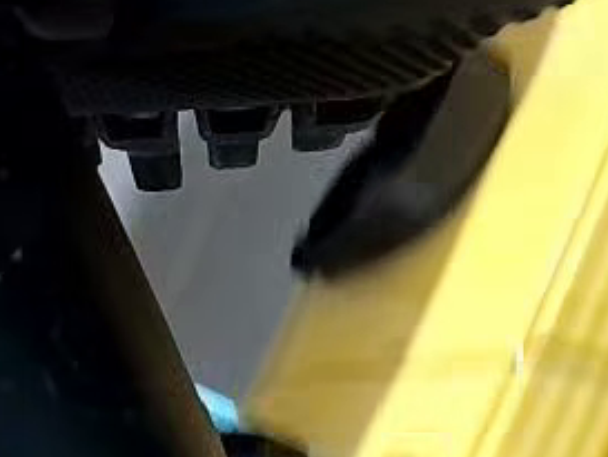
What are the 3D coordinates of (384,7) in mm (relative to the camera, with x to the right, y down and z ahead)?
(6, -17, 60)

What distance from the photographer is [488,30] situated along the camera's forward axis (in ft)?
0.22

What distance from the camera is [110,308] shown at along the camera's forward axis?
0.187 feet

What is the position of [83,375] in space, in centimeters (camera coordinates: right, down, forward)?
(-1.9, 1.2, 5.5)

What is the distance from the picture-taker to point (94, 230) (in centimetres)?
5.8

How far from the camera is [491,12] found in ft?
0.21

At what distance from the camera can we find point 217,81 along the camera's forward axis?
6.9cm

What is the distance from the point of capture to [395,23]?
0.06 metres

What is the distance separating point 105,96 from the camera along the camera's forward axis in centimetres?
6.8

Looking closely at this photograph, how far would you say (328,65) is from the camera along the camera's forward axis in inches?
2.73

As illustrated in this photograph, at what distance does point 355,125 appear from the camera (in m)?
0.10
